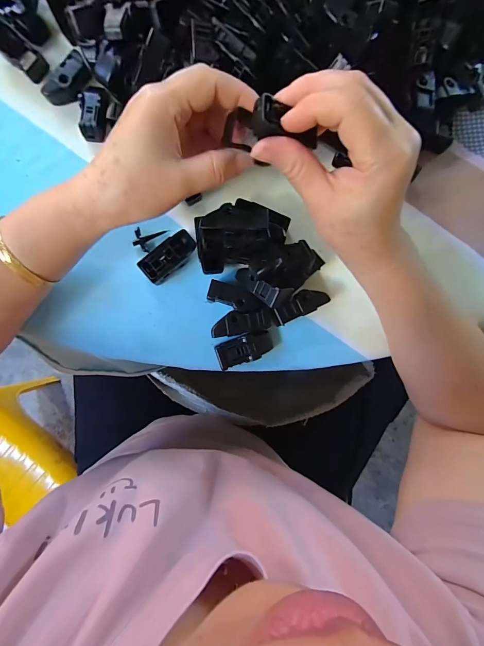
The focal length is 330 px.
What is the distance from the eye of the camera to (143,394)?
0.566m

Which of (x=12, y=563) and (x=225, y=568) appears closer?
(x=12, y=563)

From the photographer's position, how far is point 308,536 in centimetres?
23.6

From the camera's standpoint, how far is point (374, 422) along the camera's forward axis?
54.1 cm

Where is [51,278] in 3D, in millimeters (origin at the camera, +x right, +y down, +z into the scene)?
(-136, -32, 232)

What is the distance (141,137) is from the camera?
18.5 centimetres

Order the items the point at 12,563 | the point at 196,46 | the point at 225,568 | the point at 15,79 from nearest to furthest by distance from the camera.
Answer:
the point at 12,563
the point at 225,568
the point at 196,46
the point at 15,79

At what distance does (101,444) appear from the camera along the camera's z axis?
542 mm

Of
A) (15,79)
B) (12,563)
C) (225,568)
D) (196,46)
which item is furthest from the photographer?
(15,79)

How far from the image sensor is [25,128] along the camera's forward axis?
284 mm

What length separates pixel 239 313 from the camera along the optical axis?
0.267 metres

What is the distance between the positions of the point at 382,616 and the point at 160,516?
0.140 metres

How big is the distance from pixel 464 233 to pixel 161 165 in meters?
0.292

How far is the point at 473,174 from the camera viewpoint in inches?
11.58

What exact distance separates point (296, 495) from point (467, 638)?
12.9 cm

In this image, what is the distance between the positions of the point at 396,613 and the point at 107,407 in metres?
0.488

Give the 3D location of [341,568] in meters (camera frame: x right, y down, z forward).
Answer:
(0.065, 0.159, 0.212)

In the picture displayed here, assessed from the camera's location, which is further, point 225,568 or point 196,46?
point 196,46

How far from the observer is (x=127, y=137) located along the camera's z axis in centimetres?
18.5

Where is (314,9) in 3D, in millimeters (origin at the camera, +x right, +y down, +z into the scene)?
(54, -233, 243)

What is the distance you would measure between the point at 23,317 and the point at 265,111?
221 mm

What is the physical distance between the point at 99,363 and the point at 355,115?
30.9 cm
